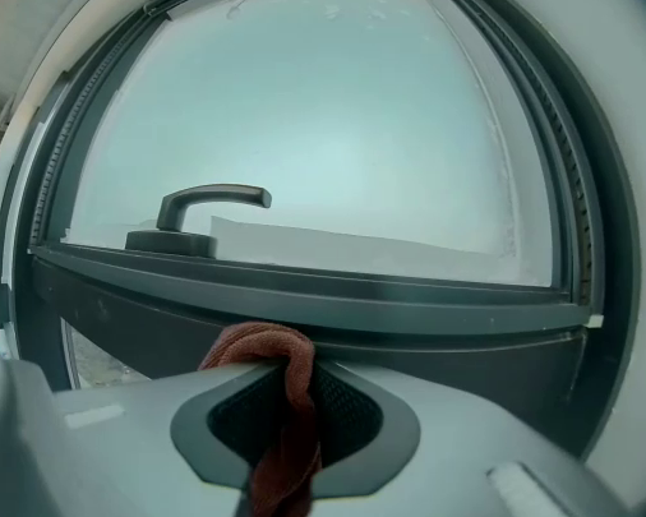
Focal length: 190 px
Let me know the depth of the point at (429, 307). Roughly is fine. The point at (429, 307) is at a depth of 0.10m.
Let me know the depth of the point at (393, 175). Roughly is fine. The point at (393, 175) is at a depth of 0.18m.
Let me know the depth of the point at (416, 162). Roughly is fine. The point at (416, 162) is at a depth of 0.19m.
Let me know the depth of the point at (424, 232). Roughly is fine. The point at (424, 232) is at a depth of 0.18m.
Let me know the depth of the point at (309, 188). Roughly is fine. The point at (309, 188) is at a depth of 0.19m.
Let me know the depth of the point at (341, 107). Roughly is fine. The point at (341, 107) is at a depth of 0.19m.
